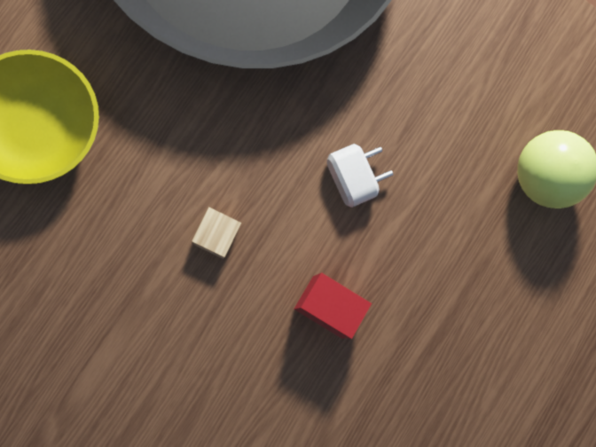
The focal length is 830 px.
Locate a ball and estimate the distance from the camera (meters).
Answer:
(558,169), 0.577 meters

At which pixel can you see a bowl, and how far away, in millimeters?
[27, 116], 577 millimeters

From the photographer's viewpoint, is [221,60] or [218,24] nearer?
[221,60]

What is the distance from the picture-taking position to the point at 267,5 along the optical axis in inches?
24.16

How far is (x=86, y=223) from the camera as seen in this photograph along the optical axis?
57.7 cm

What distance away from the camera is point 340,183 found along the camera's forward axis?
1.943 feet

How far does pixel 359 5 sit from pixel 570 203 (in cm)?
21.0

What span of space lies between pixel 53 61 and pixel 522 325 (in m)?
0.386

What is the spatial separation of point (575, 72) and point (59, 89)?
1.285 ft

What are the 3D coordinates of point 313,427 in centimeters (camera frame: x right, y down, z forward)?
(1.1, 14.4, 58.2)

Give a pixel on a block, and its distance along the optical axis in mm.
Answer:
[215,232], 575 mm

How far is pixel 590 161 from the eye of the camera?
581 mm

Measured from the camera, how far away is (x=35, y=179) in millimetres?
549

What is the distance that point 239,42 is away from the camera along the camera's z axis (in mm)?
607

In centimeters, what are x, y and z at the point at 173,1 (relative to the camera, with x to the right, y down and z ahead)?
(-9.1, -16.2, 60.3)

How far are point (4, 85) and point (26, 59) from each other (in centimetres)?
2.5

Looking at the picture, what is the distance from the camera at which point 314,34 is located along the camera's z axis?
61.4 centimetres

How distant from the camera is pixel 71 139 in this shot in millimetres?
577
